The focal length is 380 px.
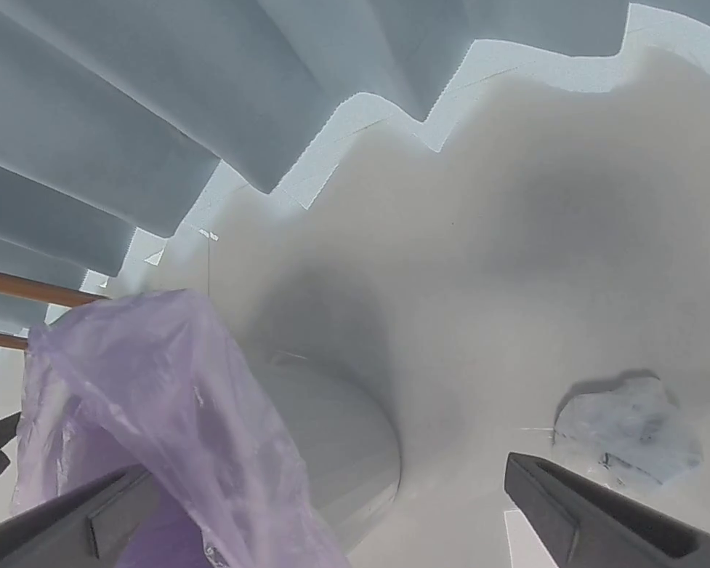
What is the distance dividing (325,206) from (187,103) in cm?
20.8

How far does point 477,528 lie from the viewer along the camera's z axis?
0.304 meters

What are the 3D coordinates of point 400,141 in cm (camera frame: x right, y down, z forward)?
(5.6, -17.5, 44.8)

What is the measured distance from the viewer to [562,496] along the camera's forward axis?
7.1 cm

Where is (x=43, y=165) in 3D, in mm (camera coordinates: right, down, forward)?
(-366, -143, 352)

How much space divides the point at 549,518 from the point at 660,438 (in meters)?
0.231

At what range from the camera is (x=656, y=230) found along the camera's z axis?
0.970ft

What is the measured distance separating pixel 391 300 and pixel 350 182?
0.163 m

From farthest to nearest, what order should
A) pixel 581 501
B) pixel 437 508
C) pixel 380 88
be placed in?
pixel 380 88, pixel 437 508, pixel 581 501

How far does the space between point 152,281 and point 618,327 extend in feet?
2.180

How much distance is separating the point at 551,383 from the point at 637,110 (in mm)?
295

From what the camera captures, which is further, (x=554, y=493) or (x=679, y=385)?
(x=679, y=385)

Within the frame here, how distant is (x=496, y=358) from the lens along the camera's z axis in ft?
1.116

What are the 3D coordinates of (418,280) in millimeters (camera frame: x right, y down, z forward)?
(68, -4, 396)

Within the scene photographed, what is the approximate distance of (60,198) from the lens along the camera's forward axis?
476 millimetres

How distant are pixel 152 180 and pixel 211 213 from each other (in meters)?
0.116

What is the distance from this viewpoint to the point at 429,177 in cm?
41.8

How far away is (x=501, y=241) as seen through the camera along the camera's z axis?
1.199ft

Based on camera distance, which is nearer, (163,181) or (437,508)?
(437,508)

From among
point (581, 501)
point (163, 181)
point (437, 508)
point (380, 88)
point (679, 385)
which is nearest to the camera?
point (581, 501)

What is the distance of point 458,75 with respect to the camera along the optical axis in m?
0.430

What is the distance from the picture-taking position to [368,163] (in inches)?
18.16

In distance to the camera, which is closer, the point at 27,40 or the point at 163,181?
the point at 27,40
